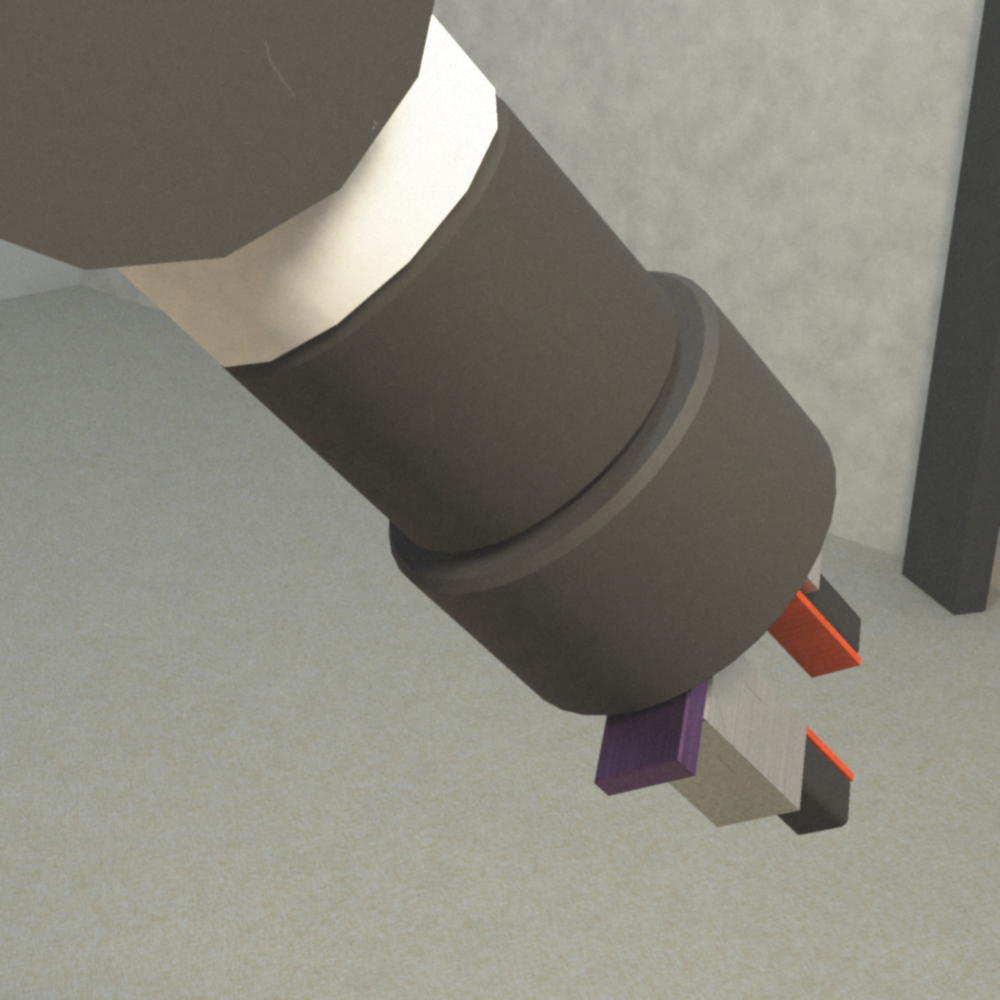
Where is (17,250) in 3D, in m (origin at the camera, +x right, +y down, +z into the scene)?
(-1.214, -0.628, 3.980)

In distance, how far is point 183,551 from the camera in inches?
103.12

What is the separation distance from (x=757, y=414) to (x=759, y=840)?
1682 millimetres

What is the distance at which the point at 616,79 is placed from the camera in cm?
283.3

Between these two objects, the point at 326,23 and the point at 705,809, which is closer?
the point at 326,23

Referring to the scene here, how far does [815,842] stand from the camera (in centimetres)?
190.7

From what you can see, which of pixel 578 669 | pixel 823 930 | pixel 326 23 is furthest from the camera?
pixel 823 930

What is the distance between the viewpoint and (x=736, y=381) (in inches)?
11.74

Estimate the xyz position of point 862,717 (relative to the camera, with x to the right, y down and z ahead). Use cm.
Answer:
(50.2, 30.1, 218.9)

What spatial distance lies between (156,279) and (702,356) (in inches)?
3.95

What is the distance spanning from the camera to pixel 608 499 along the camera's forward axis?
0.28 m

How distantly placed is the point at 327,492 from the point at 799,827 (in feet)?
8.37

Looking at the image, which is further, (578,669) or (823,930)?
(823,930)

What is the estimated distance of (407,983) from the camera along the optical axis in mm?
1645

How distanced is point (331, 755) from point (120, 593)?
0.59 meters

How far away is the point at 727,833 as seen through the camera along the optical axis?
6.291 feet

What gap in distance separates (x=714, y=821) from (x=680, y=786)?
1.5 cm

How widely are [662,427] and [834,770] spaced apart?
110 millimetres

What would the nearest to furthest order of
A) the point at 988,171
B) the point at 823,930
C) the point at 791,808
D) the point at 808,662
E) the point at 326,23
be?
the point at 326,23, the point at 791,808, the point at 808,662, the point at 823,930, the point at 988,171

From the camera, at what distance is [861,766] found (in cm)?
207.0

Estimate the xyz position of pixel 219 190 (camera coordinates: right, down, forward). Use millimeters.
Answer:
(-41, -45, 230)

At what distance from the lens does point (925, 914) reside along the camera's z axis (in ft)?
5.85
